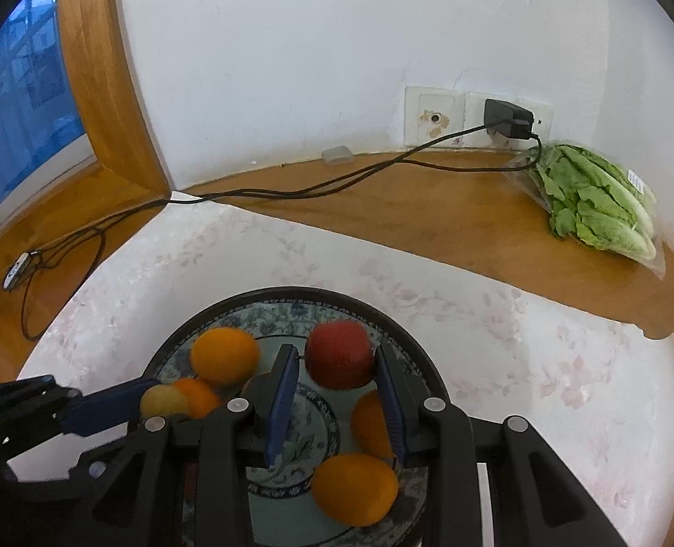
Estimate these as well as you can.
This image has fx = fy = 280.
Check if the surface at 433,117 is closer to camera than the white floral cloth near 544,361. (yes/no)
No.
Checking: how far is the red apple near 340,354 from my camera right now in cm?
The camera is 10.9cm from the red apple near 340,354.
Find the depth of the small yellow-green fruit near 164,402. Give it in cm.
The depth is 9.5cm.
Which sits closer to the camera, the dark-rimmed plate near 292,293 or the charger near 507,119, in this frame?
The nearer one is the dark-rimmed plate.
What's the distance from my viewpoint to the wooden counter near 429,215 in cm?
25.6cm.
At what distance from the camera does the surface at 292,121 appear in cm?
Approximately 31.5cm.
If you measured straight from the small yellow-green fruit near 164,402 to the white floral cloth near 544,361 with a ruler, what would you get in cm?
approx 21.3cm
